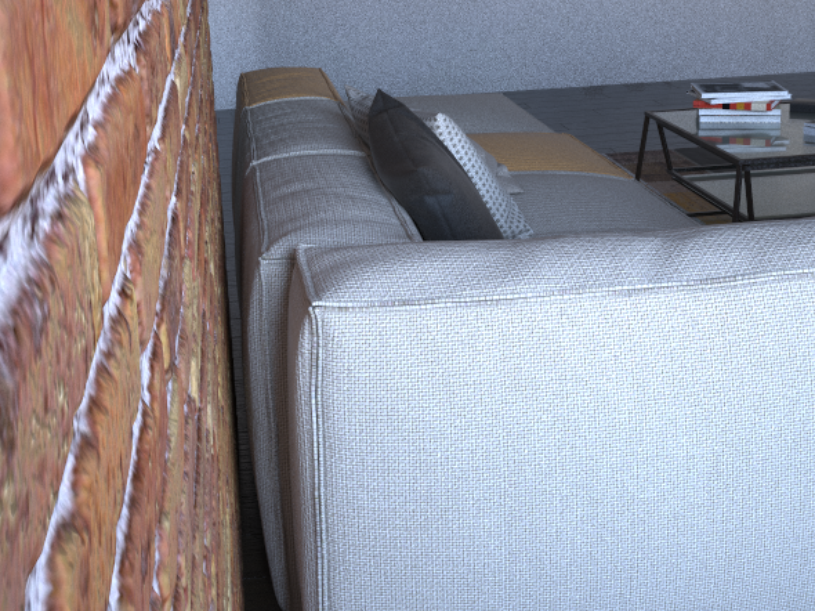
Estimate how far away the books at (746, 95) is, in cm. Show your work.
Opposite edges: (691, 93), (791, 97)
Physical size ≈ 31.9 cm
Size in the image = sqrt((791 - 691)^2 + (97 - 93)^2) = 100 px
Focal length ≈ 1220 px
Depth = focal length * physical size / size in the image = 1220 * 31.9 / 100 = 389.2 cm
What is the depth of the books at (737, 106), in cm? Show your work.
Opposite edges: (695, 108), (780, 108)
Physical size ≈ 27.3 cm
Size in the image = 780 - 695 = 85 px
Depth = focal length * physical size / size in the image = 1220 * 27.3 / 85 = 391.8 cm
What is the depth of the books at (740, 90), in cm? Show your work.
Opposite edges: (693, 92), (787, 90)
Physical size ≈ 30.3 cm
Size in the image = sqrt((787 - 693)^2 + (92 - 90)^2) = 94 px
Depth = focal length * physical size / size in the image = 1220 * 30.3 / 94 = 393.3 cm
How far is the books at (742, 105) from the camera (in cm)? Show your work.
Opposite edges: (692, 104), (777, 106)
Physical size ≈ 26.9 cm
Size in the image = sqrt((777 - 692)^2 + (106 - 104)^2) = 85 px
Depth = focal length * physical size / size in the image = 1220 * 26.9 / 85 = 386.1 cm
